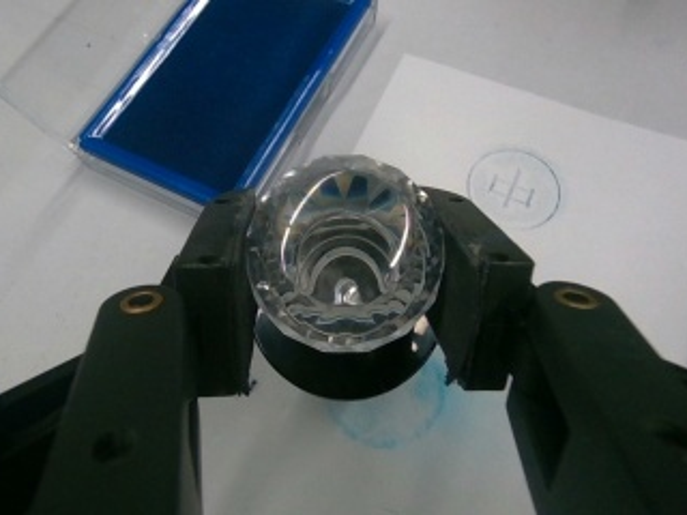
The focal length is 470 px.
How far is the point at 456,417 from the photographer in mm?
173

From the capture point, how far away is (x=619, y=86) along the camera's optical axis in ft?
0.74

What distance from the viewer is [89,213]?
0.20m

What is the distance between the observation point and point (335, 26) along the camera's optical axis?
22.1cm

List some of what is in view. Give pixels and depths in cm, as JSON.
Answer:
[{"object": "stamped circle", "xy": [512, 187], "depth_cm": 20.7}]

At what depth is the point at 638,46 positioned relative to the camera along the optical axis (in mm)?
235

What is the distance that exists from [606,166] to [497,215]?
55 mm

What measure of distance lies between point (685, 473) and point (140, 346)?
0.222 ft

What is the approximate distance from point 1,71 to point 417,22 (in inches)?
8.62

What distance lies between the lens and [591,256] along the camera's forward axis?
19.6 cm

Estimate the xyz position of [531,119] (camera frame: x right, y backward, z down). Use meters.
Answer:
(0.086, -0.220, -0.064)

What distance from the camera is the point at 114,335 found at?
2.67 inches

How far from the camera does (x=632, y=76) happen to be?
0.23 meters

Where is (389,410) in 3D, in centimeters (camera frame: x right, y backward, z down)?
(1.7, -17.3, 5.7)

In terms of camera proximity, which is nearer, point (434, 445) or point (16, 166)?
point (434, 445)

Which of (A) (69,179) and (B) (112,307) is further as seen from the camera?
(A) (69,179)

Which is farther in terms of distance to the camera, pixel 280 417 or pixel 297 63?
pixel 297 63

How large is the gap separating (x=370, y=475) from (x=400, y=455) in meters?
0.01
